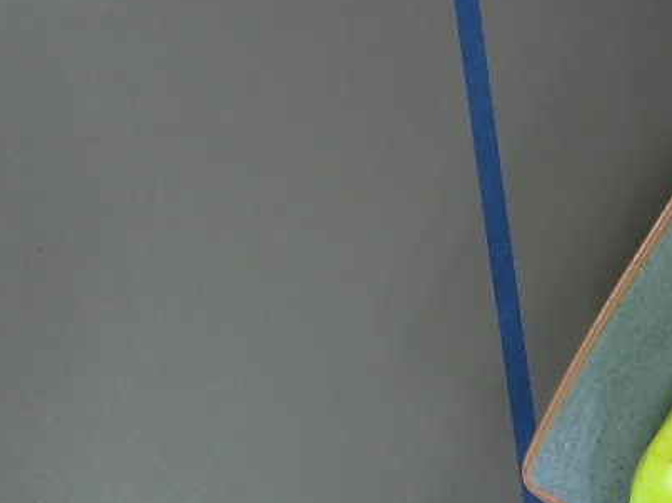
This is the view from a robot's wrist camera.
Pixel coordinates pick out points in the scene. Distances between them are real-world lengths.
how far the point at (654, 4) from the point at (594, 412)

Going straight from the point at (654, 4) to the point at (594, 412) covers 16.9 cm.

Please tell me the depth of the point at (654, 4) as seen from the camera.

In camera coordinates, the point at (654, 4) has a depth of 31.4 cm.

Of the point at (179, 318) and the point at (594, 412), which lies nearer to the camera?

The nearer to the camera, of the point at (179, 318) and the point at (594, 412), is the point at (594, 412).

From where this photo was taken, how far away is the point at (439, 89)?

The distance from the camera to the point at (439, 89) is 33.0 cm.

